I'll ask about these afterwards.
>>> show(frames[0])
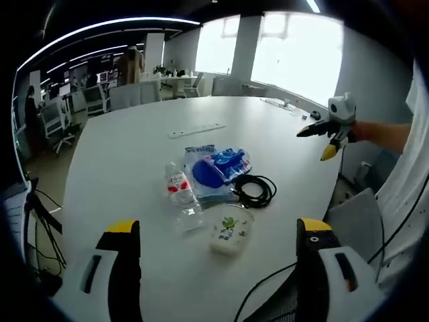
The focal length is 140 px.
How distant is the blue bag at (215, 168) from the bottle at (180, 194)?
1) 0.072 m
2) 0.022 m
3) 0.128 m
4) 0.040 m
3) 0.128 m
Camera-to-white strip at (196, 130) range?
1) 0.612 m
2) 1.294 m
1) 0.612 m
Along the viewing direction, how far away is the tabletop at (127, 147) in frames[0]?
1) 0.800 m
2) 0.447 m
2) 0.447 m
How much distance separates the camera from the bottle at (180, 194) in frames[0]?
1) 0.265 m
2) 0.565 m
1) 0.265 m
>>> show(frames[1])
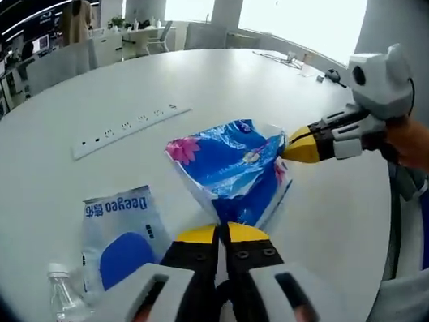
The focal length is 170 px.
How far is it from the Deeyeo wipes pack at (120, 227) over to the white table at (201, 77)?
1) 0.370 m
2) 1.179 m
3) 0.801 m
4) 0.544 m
4) 0.544 m
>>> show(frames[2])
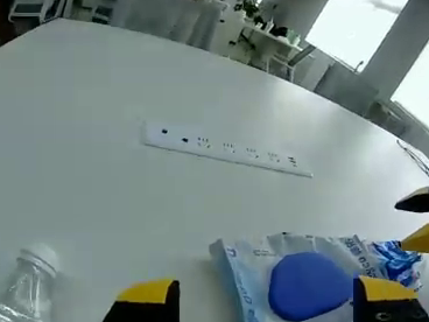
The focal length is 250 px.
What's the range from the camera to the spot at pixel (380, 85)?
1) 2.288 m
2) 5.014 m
1) 2.288 m
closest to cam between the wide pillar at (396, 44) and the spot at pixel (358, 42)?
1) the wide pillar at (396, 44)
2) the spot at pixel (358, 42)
1) the wide pillar at (396, 44)
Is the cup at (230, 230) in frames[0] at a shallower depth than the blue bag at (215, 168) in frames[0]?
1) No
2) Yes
2) Yes
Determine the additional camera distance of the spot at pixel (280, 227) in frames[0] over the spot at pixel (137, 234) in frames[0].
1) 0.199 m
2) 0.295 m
1) 0.199 m
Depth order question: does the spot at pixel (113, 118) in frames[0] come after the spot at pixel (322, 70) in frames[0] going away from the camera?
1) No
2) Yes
1) No
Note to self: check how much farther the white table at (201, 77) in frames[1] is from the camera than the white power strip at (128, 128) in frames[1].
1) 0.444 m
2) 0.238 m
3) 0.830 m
2) 0.238 m
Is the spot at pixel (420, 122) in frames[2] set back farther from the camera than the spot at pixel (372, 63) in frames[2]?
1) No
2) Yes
1) No
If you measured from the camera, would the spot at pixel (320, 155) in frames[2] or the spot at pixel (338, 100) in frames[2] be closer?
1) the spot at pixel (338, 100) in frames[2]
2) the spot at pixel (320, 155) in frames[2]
2) the spot at pixel (320, 155) in frames[2]
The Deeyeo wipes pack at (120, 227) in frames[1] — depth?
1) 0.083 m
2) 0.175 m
2) 0.175 m
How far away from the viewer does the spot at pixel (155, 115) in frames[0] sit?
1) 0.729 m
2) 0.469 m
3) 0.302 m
1) 0.729 m
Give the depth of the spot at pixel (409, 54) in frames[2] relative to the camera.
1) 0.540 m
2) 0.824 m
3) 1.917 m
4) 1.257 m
3) 1.917 m
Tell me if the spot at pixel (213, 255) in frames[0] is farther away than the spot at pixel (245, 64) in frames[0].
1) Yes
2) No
2) No
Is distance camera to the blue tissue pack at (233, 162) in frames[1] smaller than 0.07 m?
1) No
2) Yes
1) No
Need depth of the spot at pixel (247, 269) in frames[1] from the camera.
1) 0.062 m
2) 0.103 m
1) 0.062 m
